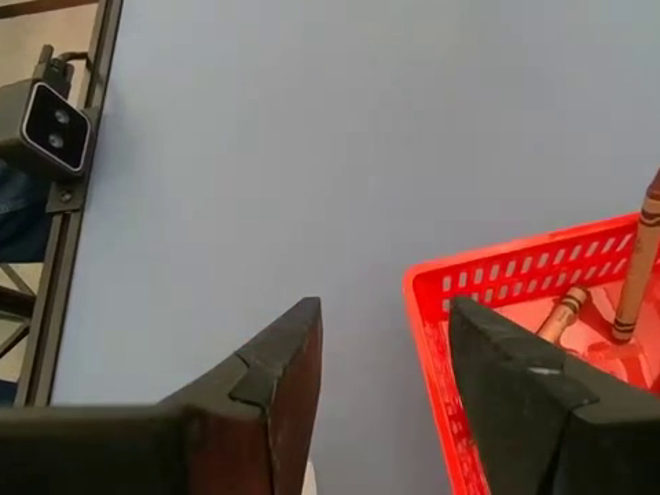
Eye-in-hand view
### How distant is the surface at (x=502, y=355) from the surface at (x=292, y=392)?
a. 0.037 meters b. 0.080 meters
a.

### how far away is the surface at (x=180, y=311) from the surface at (x=387, y=425)
a. 0.082 meters b. 0.129 meters
b.

### So how far away from us is the surface at (x=292, y=392) in this picture?
a. 0.034 meters b. 0.070 meters c. 0.144 meters d. 0.017 meters
b.

### Looking from the camera, how much further away is the surface at (x=329, y=237) than the surface at (x=387, y=425)?
a. 0.042 meters b. 0.026 meters c. 0.067 meters d. 0.016 meters
a.

### Find the depth of the surface at (x=180, y=311).
a. 1.135 meters b. 0.538 meters c. 0.255 meters d. 0.121 meters
c.

### From the camera's point of view, is the surface at (x=502, y=355) or the surface at (x=491, y=113) farther away?
a. the surface at (x=491, y=113) b. the surface at (x=502, y=355)
a.

### distance from camera to the surface at (x=32, y=367)?
a. 0.254 meters b. 0.539 meters
a.

### How far is the surface at (x=491, y=113) to the surface at (x=329, y=237)?
a. 0.251 meters b. 0.357 meters c. 0.176 meters d. 0.124 meters
d.

